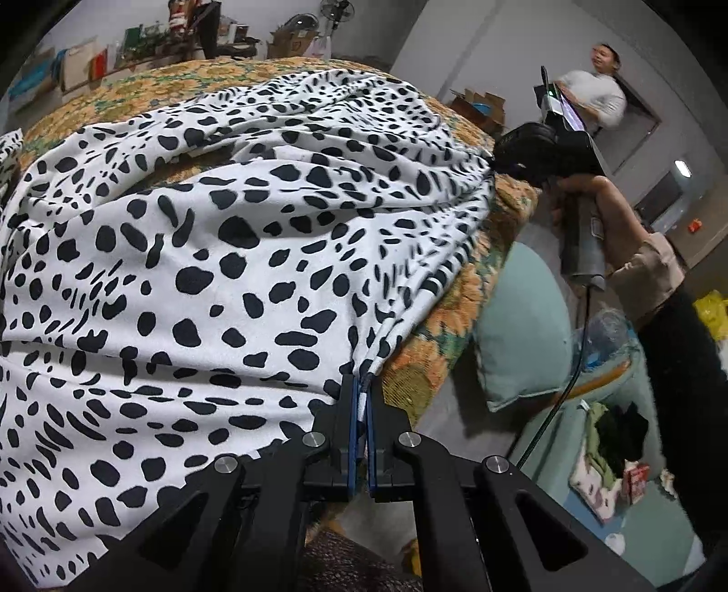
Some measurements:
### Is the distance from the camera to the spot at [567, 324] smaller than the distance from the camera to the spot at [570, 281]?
no

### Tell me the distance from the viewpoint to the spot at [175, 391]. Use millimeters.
109

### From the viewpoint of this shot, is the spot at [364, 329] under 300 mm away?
yes

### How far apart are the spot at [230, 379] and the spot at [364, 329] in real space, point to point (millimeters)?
68

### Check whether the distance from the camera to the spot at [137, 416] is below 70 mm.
no

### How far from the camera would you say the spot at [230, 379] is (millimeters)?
119

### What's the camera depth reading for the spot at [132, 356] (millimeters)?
103

